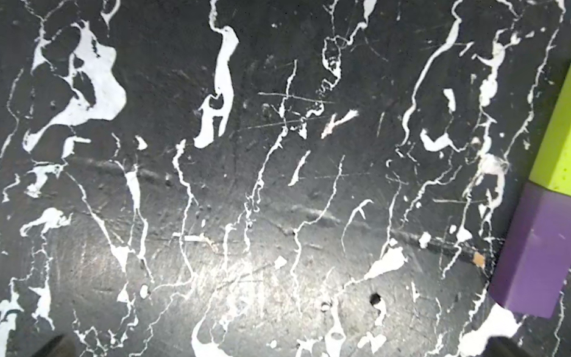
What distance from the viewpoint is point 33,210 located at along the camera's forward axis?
7.39 inches

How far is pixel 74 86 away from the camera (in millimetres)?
175

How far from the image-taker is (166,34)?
17.3cm

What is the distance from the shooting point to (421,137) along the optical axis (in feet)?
0.65

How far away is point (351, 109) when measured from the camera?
191mm

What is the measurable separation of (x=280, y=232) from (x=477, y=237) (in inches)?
4.11

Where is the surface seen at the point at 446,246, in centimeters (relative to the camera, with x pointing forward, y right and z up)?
(21.8, 8.4, -3.2)

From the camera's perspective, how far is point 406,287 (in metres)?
0.22

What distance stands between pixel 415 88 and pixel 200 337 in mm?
157

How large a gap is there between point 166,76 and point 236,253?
85 millimetres

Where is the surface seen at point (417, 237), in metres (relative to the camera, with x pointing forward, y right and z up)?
(0.214, 0.068, -0.027)

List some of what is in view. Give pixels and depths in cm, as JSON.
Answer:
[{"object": "purple block", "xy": [540, 251], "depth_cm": 20.7}]

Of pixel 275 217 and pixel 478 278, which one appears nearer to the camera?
pixel 275 217

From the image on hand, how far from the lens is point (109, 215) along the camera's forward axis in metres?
0.19

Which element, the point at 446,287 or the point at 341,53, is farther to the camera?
the point at 446,287

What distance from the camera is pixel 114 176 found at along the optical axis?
0.19 meters

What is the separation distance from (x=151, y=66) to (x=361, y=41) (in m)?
0.10

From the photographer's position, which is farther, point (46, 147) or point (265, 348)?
point (265, 348)
